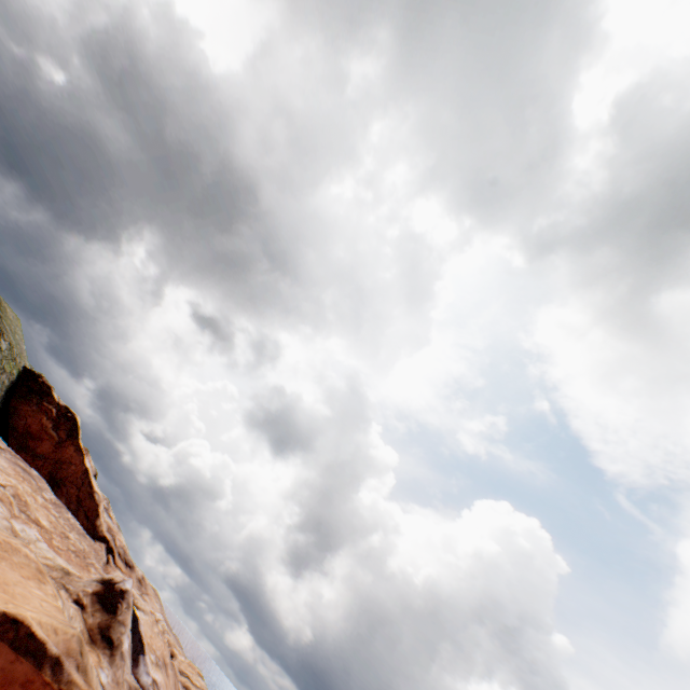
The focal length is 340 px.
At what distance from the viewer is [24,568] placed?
11.6m

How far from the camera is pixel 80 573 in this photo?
85.6 feet

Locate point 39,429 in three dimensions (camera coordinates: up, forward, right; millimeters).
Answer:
(-10886, 44375, -39313)

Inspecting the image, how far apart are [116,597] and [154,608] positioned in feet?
128

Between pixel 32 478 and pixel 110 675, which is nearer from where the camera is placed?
pixel 110 675

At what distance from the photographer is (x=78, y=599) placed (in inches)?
812

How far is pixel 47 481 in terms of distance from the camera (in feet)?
137

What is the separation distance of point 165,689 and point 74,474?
28975mm

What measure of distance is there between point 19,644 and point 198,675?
44629 millimetres

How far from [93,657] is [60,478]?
33647 millimetres

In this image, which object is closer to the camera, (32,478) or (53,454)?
(32,478)

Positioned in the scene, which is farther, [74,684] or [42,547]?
[42,547]

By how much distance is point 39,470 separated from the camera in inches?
1635

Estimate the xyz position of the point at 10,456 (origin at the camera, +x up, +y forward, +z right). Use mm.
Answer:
(-10057, 31094, -30171)

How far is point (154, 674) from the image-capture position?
2675 centimetres

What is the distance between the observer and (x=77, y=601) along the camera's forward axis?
20.5m

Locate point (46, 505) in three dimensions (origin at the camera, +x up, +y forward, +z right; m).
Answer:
(-13.86, 29.88, -25.81)

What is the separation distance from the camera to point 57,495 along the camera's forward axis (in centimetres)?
4319

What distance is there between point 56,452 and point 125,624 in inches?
1263

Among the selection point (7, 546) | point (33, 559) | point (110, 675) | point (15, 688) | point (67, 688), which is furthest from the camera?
point (110, 675)

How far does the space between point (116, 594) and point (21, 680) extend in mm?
18647

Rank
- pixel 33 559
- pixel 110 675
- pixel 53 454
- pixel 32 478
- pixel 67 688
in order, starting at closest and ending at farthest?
pixel 67 688 < pixel 33 559 < pixel 110 675 < pixel 32 478 < pixel 53 454

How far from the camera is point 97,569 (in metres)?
28.5
